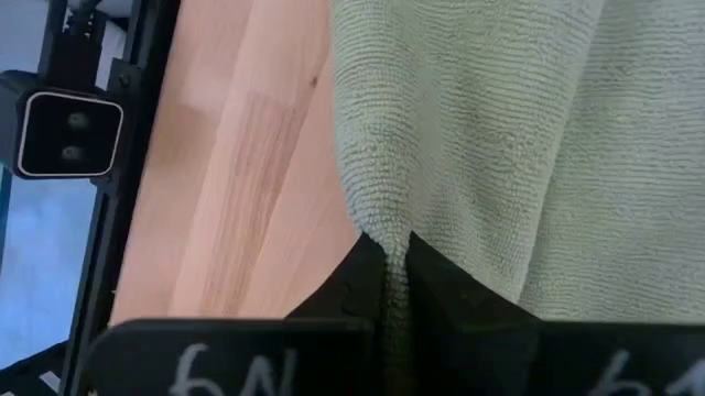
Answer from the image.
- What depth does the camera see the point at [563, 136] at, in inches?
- 5.3 in.
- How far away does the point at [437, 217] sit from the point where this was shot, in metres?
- 0.120 m.
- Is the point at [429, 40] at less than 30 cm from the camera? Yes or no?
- Yes.
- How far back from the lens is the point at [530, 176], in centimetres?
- 12.6 cm.
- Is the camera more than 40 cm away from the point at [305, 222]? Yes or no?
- No.
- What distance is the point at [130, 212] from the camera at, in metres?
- 0.223 m.
